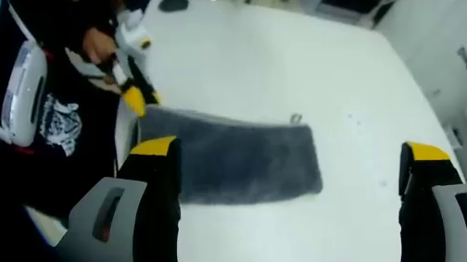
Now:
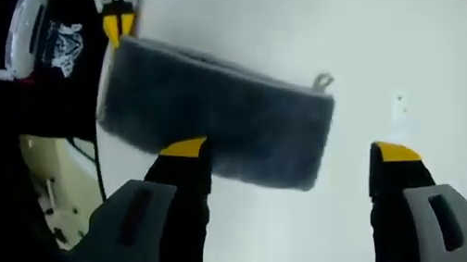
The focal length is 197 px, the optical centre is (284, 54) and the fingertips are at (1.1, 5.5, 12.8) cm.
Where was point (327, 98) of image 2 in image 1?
[304, 126]
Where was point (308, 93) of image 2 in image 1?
[288, 126]
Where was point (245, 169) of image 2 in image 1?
[270, 189]
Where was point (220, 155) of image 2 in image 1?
[251, 182]
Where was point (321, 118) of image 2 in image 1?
[306, 140]
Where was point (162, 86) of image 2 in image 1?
[192, 137]
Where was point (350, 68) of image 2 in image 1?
[310, 106]
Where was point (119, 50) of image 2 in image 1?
[145, 118]
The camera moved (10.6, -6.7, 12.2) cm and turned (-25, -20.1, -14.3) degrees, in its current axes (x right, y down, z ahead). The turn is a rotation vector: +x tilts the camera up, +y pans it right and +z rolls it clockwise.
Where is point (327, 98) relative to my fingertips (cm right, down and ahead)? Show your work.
Same point in image 1: (304, 126)
Lens distortion: too large to triangulate
Estimated depth ~ 30.0 cm
Right of the camera ~ 6.7 cm
Down from the camera ~ 6.9 cm
Offset = (right, down, depth) - fingertips = (6.7, 6.9, 30.0) - (1.1, 5.5, 12.8) = (5.6, 1.4, 17.2) cm
Between the fingers? no
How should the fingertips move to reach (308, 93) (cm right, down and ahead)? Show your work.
Same point in image 1: (288, 126)
Lens distortion: too large to triangulate
Estimated depth ~ 29.8 cm
Right of the camera = (x - centre x) * depth / focal length = (308 - 284) * 29.8 / 197 = 3.6 cm
Down from the camera = (y - centre y) * depth / focal length = (93 - 54) * 29.8 / 197 = 5.9 cm
Offset = (right, down, depth) - fingertips = (3.6, 5.9, 29.8) - (1.1, 5.5, 12.8) = (2.5, 0.4, 17.0) cm
Between the fingers? no
